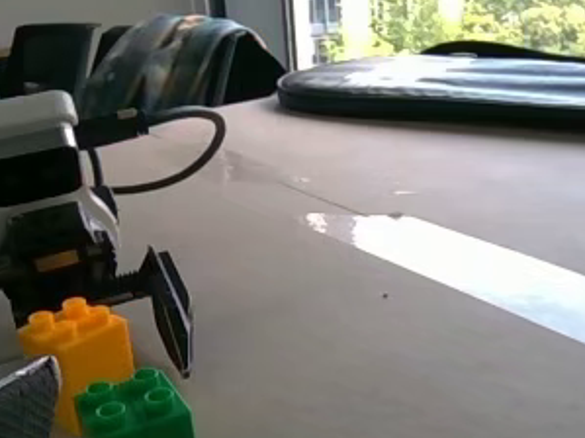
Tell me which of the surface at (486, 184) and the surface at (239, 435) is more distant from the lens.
The surface at (486, 184) is further.
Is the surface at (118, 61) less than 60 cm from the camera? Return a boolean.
false
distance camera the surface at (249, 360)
Roughly 33.7 cm from the viewpoint.
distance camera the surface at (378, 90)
76.7 cm from the camera.
